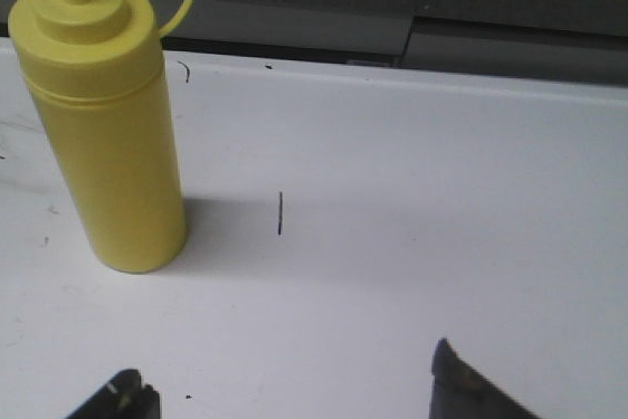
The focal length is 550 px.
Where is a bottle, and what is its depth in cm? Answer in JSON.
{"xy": [88, 53], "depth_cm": 22.3}
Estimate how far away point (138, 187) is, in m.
0.289
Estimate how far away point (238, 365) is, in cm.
32.7
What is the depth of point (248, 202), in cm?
39.5
